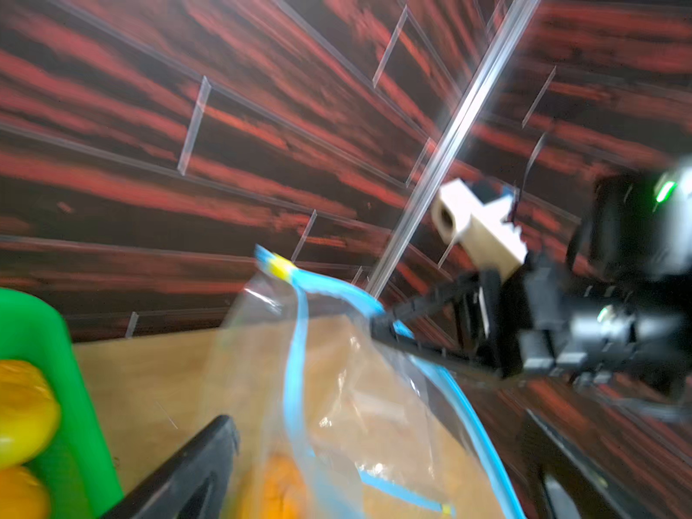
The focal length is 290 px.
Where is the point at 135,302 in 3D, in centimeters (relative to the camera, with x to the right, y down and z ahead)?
(-29.9, 5.8, 44.5)

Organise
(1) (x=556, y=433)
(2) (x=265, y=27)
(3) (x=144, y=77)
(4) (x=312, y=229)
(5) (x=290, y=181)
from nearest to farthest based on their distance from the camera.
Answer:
1. (1) (x=556, y=433)
2. (3) (x=144, y=77)
3. (2) (x=265, y=27)
4. (5) (x=290, y=181)
5. (4) (x=312, y=229)

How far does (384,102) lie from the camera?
0.517 meters

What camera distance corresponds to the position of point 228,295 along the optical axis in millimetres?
541

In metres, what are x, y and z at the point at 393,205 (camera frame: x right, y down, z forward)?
(0.118, -0.121, 0.693)

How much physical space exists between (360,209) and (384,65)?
253mm

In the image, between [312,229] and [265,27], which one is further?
[312,229]

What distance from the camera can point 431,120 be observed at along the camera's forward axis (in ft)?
2.028

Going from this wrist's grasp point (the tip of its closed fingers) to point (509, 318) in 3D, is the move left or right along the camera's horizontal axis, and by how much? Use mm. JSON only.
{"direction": "right", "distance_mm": 87}

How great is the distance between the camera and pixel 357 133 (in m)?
0.518

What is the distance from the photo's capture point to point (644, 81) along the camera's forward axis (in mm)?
450

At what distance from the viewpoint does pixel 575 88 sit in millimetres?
517

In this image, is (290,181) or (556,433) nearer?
(556,433)

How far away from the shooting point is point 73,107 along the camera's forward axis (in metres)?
0.299

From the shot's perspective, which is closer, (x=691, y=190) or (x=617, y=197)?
(x=691, y=190)

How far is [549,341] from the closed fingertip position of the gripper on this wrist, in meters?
0.111

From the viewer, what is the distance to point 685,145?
16.19 inches

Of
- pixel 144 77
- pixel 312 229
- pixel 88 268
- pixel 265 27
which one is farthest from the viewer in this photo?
pixel 312 229

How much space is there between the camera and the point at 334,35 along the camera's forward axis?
40.5 centimetres

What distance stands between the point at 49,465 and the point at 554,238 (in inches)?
28.21

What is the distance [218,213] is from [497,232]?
1.266 feet

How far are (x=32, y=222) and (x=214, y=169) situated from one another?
0.600 feet

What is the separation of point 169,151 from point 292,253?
0.858 ft

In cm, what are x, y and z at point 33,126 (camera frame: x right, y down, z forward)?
(-27.9, -11.2, 29.1)

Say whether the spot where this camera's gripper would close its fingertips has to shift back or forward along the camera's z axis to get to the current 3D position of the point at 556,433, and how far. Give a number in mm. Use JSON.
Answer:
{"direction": "back", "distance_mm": 18}

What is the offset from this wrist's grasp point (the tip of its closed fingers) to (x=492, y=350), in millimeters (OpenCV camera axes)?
(77, -2, 67)

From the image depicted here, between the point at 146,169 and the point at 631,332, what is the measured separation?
1.522 feet
